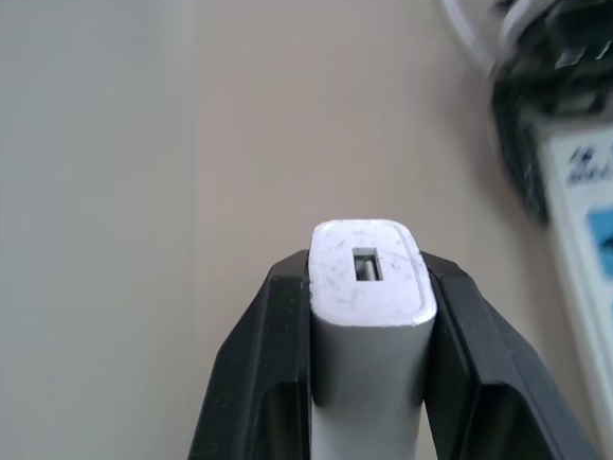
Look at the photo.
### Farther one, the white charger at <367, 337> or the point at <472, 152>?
the point at <472, 152>

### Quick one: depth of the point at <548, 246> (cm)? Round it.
21 centimeters

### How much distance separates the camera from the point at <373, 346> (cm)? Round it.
7 centimeters

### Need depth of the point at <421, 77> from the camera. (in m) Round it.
0.28 meters

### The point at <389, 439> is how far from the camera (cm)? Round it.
8 centimeters

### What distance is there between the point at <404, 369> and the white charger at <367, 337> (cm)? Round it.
1 centimeter

